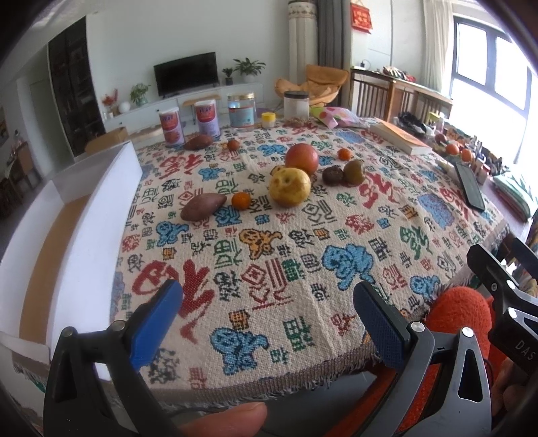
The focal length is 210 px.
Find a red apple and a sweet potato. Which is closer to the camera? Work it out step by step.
Red apple: pixel (302, 157), depth ≈ 35.9 cm
Sweet potato: pixel (203, 206), depth ≈ 31.4 cm
Depths: 31.4 < 35.9
Closer to the camera: sweet potato
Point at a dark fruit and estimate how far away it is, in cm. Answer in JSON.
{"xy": [332, 175], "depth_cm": 37.5}
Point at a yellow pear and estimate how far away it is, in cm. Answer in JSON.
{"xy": [289, 187], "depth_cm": 30.4}
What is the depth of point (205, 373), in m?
0.17
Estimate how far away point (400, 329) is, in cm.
6.2
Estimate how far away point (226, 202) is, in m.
0.36
